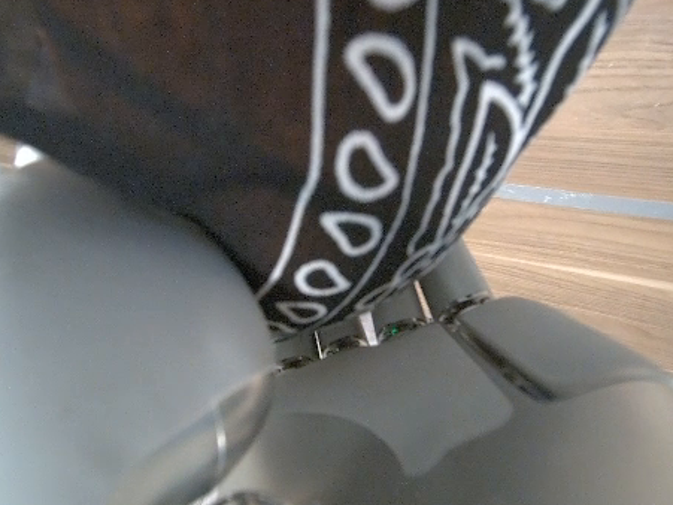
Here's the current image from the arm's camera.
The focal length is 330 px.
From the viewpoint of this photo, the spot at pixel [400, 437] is 6 cm away.
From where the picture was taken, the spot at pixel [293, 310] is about 7 cm away.
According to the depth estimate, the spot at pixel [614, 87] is 31 cm from the camera.
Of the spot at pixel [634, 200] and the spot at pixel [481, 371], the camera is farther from the spot at pixel [634, 200].
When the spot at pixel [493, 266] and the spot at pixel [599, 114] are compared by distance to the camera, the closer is the spot at pixel [599, 114].
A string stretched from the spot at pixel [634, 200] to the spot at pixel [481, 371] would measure 41 cm.
